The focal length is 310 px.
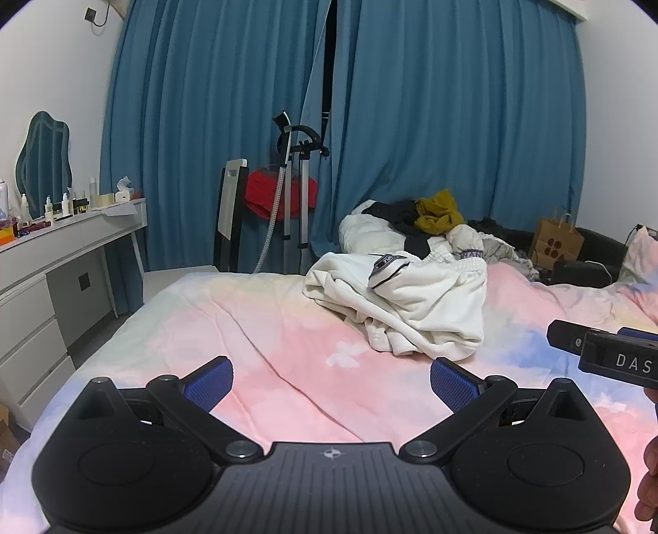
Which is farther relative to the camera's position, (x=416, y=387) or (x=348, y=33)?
(x=348, y=33)

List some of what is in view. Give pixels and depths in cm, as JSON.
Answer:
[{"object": "bed", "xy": [263, 329], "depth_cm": 53.5}]

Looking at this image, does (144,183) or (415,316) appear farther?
(144,183)

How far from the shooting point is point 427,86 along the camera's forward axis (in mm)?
1431

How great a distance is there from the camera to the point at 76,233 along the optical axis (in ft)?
3.212

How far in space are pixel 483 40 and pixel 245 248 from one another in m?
1.992

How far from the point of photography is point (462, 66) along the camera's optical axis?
54.26 inches

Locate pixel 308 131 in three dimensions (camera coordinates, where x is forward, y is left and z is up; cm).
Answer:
(123.7, 10.6, 67.4)

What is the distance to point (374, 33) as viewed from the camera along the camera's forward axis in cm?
130.9

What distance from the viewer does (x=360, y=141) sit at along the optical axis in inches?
61.67

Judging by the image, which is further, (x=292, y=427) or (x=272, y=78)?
(x=272, y=78)

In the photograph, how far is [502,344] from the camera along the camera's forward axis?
53.0cm

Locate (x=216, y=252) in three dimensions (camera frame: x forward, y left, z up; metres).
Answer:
(1.603, 0.635, 0.177)

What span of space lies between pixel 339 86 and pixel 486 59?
3.123ft

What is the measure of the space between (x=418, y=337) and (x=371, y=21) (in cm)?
178.9

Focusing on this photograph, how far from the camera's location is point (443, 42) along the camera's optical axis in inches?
52.10

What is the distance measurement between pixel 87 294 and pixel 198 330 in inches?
65.66

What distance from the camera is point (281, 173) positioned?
141.8 cm
